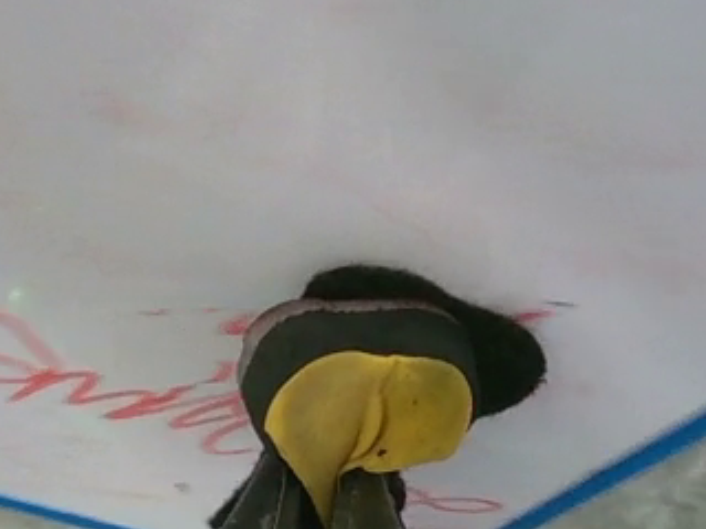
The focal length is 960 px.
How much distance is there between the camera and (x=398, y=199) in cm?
12.5

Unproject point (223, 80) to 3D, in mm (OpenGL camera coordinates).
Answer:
(-15, 21, -114)

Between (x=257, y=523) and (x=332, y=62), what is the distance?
0.05 meters

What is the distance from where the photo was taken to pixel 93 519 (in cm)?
23.5

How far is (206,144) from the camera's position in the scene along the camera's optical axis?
0.402 ft

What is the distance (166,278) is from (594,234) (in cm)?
6.4

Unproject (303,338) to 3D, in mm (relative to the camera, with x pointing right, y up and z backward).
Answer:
(-7, -10, -127)

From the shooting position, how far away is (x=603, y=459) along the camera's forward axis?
0.17 meters

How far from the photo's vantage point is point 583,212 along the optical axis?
0.399 ft

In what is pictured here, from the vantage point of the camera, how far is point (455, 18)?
0.10 meters

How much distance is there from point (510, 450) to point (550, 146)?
71mm

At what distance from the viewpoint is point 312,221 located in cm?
13.2

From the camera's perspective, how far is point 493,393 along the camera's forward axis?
151 mm

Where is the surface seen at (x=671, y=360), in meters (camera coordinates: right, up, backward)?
(0.047, -0.014, -0.141)

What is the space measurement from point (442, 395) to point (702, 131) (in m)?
0.05

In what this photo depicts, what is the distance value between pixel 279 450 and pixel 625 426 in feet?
0.21

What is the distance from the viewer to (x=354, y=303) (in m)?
0.13
